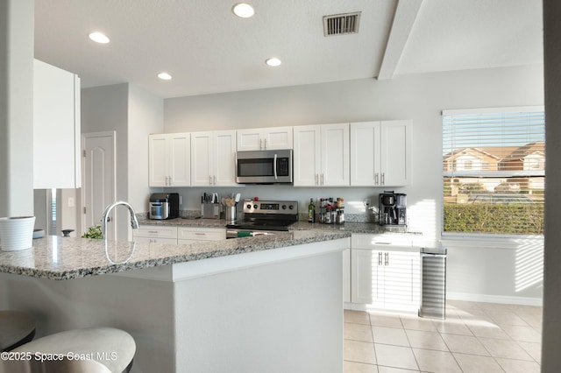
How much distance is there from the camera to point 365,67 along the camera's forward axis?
10.6 ft

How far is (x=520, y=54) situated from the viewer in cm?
296

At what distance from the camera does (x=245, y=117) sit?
402 centimetres

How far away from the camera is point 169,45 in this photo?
107 inches

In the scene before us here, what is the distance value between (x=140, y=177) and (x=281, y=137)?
2.08 meters

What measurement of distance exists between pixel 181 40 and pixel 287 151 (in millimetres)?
1638

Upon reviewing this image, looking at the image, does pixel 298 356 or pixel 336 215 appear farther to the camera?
pixel 336 215

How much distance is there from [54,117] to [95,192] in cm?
270

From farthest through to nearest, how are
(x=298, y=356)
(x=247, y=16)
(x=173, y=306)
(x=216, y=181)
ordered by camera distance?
(x=216, y=181), (x=247, y=16), (x=298, y=356), (x=173, y=306)

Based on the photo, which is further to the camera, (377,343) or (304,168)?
(304,168)

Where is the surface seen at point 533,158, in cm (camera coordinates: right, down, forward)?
(290, -32, 320)

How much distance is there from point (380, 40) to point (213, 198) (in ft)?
9.20

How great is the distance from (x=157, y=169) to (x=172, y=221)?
0.85 meters

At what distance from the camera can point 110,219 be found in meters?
3.80

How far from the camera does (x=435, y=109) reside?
11.2ft

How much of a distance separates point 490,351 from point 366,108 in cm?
277

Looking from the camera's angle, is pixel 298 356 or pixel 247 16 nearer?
pixel 298 356

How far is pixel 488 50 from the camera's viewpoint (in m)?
2.88

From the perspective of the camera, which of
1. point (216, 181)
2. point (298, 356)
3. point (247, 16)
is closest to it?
point (298, 356)

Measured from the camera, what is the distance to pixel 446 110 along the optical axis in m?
3.36

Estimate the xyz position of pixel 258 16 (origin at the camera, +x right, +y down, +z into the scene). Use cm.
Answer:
(-18, -137, 225)

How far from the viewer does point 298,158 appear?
138 inches

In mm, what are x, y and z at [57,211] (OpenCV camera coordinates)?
(-3174, 355, 3975)
